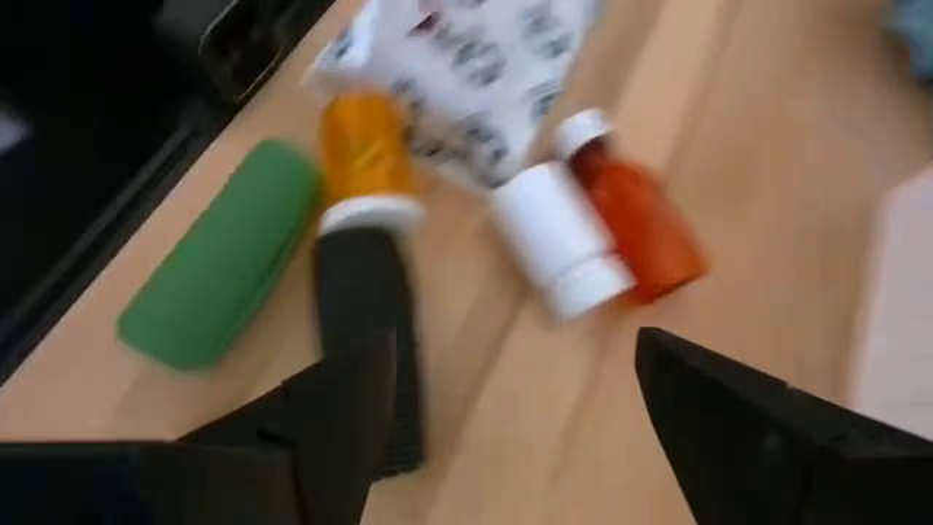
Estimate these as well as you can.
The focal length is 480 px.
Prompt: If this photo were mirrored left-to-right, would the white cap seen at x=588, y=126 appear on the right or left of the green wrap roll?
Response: Left

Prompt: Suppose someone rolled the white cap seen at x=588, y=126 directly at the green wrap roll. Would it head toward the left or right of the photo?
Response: Left

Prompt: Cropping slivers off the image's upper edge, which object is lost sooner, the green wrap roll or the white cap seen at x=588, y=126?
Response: The white cap

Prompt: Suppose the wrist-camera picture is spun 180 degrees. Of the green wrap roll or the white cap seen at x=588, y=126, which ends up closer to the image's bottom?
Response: The white cap

